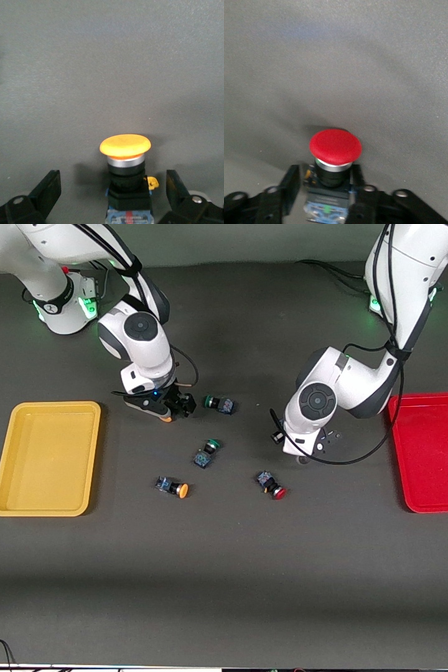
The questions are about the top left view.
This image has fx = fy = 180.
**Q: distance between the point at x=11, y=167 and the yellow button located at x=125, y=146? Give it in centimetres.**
About 11.4 cm

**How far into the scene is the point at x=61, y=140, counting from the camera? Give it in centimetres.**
About 16.6 cm

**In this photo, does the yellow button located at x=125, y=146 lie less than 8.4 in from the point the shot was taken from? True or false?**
True

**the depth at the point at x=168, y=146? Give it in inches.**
About 6.2 in

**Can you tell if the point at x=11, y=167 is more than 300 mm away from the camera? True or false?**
False

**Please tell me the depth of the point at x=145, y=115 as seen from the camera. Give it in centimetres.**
About 15.7 cm

